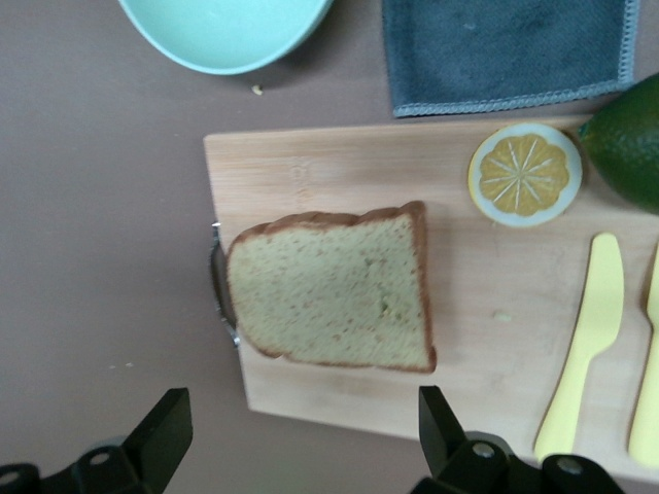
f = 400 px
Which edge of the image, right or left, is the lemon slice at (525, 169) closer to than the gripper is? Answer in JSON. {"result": "right"}
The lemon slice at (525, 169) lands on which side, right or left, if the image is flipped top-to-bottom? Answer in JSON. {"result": "right"}
